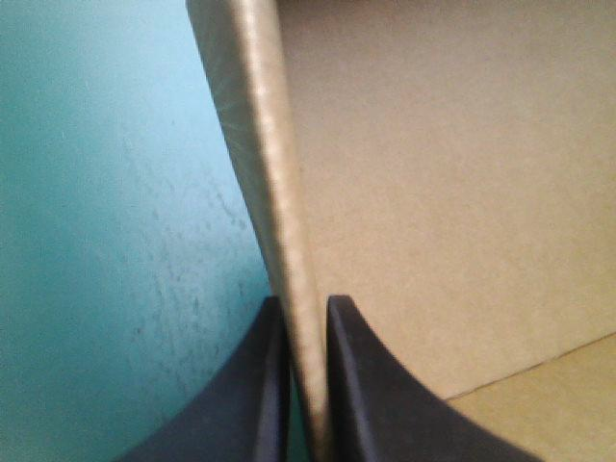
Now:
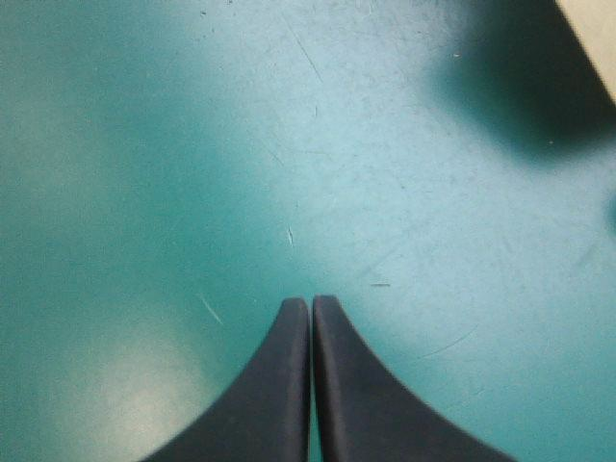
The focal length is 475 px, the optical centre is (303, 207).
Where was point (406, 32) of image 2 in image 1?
out of view
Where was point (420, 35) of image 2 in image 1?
out of view
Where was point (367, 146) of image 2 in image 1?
out of view
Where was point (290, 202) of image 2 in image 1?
out of view
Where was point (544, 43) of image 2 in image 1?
out of view
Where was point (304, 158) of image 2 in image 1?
out of view
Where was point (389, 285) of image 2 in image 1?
out of view
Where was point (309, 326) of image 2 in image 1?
on the gripper
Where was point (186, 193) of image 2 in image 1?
out of view
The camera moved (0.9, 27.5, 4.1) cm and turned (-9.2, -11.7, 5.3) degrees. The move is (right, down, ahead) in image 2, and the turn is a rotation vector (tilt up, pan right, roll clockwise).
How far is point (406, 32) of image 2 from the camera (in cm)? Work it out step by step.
Match in image 1: out of view, so can't triangulate
Depth ~ 26.7 cm
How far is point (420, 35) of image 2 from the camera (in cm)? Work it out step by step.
Match in image 1: out of view, so can't triangulate
Depth ~ 26.6 cm
